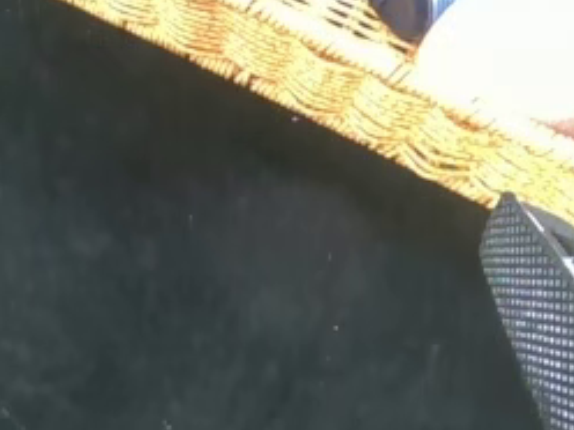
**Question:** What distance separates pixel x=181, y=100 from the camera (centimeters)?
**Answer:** About 32.7 centimeters.

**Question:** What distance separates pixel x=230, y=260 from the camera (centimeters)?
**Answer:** About 30.7 centimeters.

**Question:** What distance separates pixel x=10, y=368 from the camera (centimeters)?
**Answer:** About 28.7 centimeters.

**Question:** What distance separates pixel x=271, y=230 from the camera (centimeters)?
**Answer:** About 31.2 centimeters.

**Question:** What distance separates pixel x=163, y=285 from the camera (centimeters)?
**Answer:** About 30.2 centimeters.

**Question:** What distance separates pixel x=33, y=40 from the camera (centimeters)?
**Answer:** About 33.1 centimeters.

